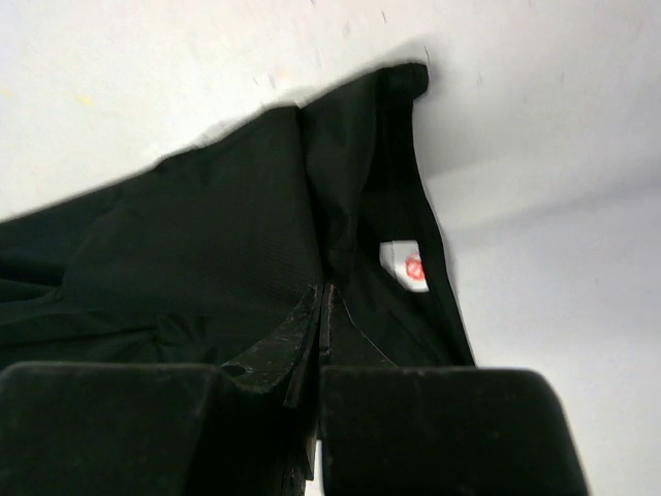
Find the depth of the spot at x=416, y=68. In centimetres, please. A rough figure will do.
I'd estimate 20cm.
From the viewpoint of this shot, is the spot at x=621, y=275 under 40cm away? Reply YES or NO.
YES.
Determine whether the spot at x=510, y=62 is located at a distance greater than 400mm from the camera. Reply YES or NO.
NO.
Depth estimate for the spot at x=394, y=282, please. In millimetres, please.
I'd estimate 235mm.
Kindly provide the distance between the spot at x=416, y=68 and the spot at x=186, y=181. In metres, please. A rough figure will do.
Close to 0.15m.
